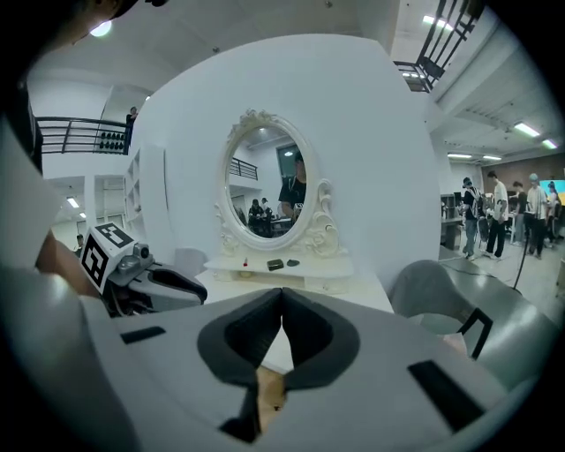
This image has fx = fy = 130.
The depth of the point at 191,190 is 85.8 centimeters.
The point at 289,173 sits 58.9 centimeters from the camera.
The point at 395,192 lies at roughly 43.6 centimeters from the camera.
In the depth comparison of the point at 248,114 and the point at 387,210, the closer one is the point at 387,210.
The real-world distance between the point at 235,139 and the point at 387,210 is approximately 80.1 centimeters.
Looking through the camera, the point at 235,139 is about 61.9 centimeters away.
